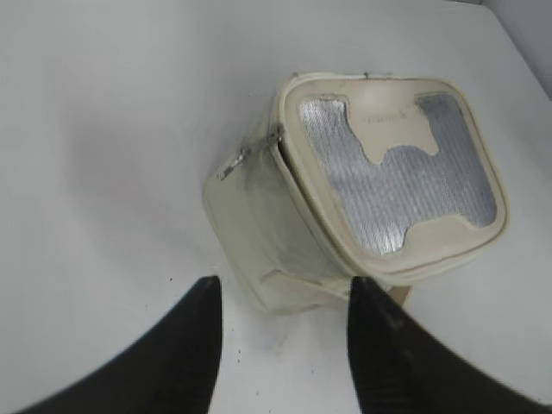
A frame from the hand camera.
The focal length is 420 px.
What depth would a depth sensor at the camera report for the zipper near x=250, y=153 in millimetres?
Answer:
The camera is 277 millimetres from the zipper near x=250, y=153.
Give me the range from the camera to the bag near x=260, y=224. Give it in millimetres.
Answer:
Around 293 millimetres.
Which of the spot at x=265, y=177 or the spot at x=479, y=289 is the shorter distance from the camera?
Answer:
Pretty sure it's the spot at x=265, y=177.
